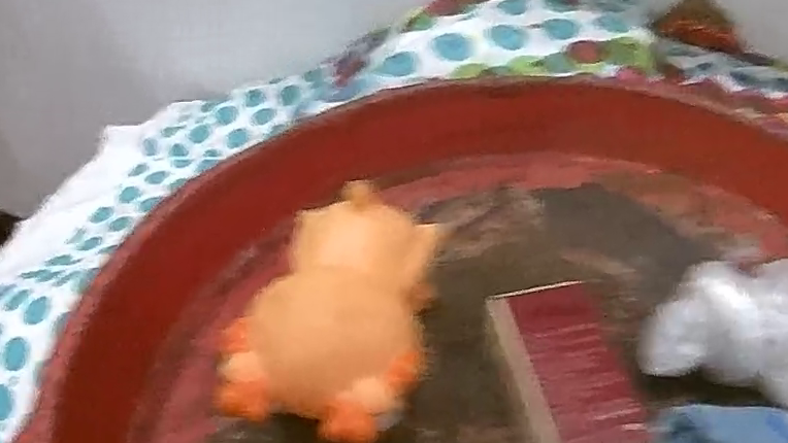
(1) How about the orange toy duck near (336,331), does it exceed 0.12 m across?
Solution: No
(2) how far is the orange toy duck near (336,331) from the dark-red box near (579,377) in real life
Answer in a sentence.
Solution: As the crow flies, the dark-red box near (579,377) to the orange toy duck near (336,331) is 0.067 m.
